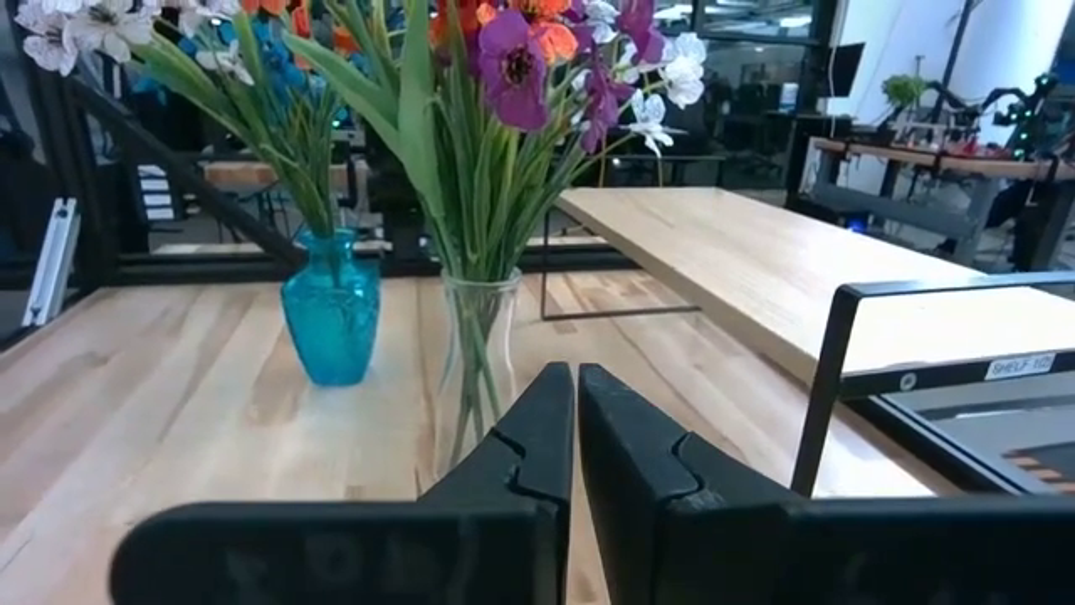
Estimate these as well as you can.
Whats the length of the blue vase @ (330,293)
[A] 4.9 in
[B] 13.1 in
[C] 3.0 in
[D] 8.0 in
[A] 4.9 in
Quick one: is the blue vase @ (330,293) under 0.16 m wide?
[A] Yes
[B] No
[A] Yes
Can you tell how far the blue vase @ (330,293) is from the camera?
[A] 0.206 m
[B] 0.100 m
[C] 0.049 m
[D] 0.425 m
[D] 0.425 m
